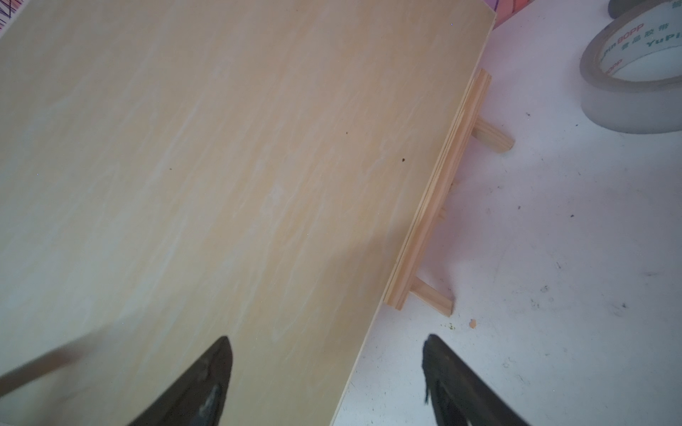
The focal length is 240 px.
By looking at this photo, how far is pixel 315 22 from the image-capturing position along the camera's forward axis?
7.51 inches

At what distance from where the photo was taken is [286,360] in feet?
0.580

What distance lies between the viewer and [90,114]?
146mm

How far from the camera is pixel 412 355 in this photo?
0.806 ft

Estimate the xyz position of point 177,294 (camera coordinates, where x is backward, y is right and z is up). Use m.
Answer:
(-0.157, -0.100, -0.050)

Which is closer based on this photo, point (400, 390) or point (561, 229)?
point (561, 229)

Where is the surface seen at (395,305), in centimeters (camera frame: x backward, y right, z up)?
(-19.4, 5.4, -7.0)

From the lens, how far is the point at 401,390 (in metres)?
0.238

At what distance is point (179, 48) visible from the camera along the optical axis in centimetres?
16.1

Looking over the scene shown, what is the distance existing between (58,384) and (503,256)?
0.346 metres

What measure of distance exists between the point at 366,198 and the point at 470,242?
0.473 ft

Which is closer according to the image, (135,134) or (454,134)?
(135,134)

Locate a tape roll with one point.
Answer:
(635,74)

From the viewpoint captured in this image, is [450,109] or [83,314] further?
[450,109]

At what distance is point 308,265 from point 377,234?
0.063 m

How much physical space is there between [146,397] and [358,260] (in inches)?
6.47

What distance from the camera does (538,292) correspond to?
0.667 feet

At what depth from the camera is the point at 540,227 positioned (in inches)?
8.77
